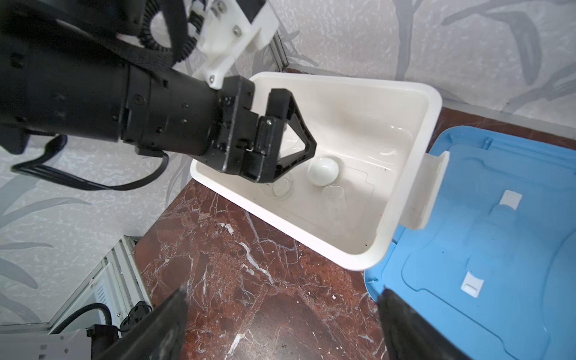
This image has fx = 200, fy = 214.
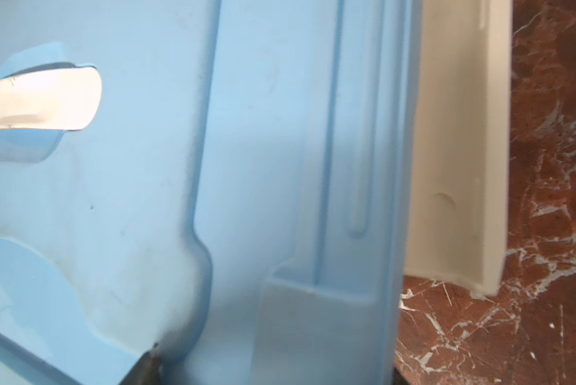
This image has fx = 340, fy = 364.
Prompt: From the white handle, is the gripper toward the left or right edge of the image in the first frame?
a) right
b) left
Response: b) left

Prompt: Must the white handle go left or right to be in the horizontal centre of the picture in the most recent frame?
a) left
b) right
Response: b) right

